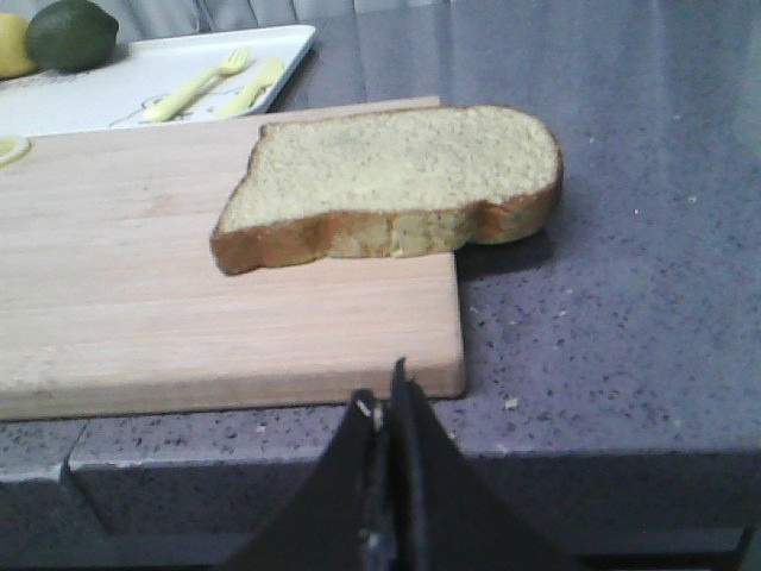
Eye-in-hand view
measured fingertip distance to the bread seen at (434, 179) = 14.4 centimeters
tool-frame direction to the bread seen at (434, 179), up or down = up
